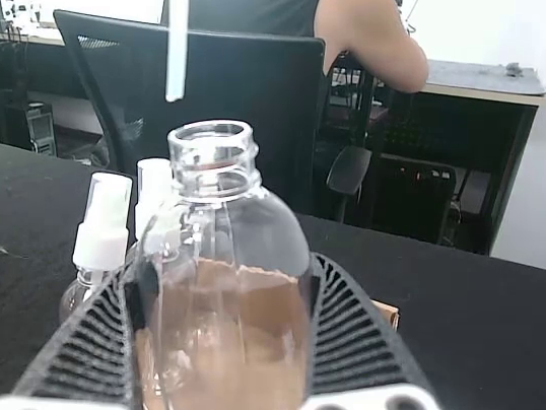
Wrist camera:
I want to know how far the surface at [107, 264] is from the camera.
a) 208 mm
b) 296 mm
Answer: a
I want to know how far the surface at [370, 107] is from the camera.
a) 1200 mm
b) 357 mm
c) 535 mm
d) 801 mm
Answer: a
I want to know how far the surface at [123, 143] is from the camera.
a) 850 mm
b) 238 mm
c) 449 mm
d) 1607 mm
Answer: a
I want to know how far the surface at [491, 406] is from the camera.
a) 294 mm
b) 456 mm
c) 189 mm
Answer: a
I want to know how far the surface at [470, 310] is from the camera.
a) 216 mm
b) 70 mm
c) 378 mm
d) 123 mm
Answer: c
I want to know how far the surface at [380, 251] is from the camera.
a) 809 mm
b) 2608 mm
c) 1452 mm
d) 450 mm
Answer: d
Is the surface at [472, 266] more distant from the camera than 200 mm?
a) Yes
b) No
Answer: a
